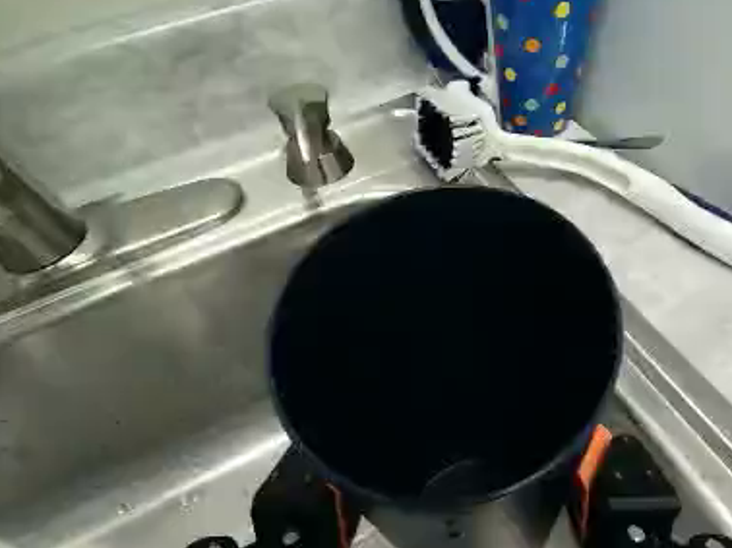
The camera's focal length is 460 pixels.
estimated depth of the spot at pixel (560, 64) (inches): 13
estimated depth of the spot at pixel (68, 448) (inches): 16
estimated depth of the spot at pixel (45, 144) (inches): 16
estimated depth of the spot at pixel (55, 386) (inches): 15
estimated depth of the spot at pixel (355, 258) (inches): 5
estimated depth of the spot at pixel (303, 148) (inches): 15
